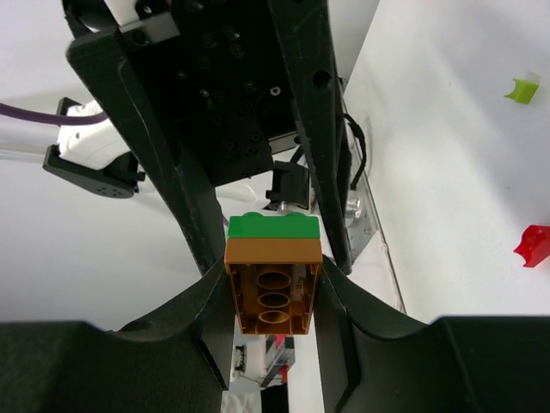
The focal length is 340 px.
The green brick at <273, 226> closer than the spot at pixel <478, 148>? yes
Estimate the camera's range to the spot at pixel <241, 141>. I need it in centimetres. The camera is 18.1 centimeters from the spot at pixel <241, 141>.
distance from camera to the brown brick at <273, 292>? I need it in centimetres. I'd estimate 12.7 centimeters.
